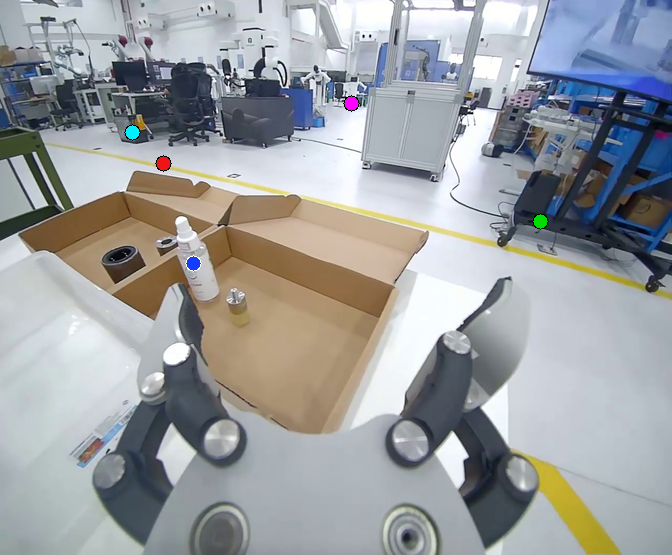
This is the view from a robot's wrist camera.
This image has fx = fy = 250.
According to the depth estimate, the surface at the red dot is 302cm from the camera.
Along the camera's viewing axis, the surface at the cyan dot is 387cm out.
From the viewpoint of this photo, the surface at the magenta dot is 628cm away.
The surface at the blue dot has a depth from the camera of 35cm.
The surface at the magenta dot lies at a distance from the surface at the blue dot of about 731cm.
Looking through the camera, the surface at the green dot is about 164cm away.
